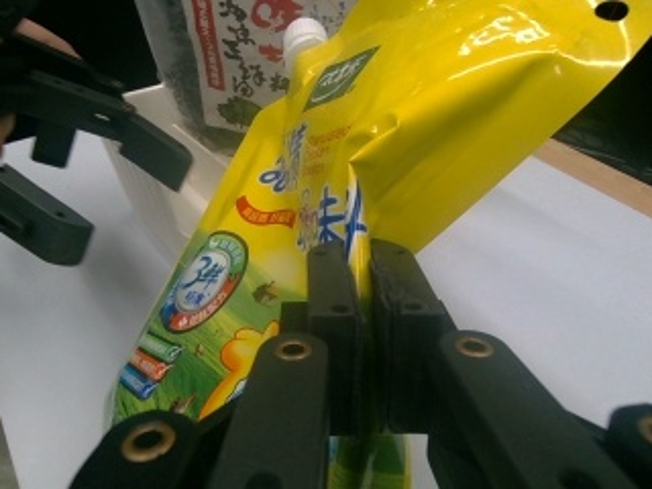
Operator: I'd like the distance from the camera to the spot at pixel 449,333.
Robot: 7.1 centimetres
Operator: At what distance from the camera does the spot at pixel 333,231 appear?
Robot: 9.9 centimetres
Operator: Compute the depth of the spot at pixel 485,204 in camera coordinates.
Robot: 40.8 centimetres
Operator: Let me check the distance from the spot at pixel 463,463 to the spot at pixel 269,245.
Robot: 8.2 centimetres
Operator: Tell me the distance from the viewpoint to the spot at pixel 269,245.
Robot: 13.0 centimetres
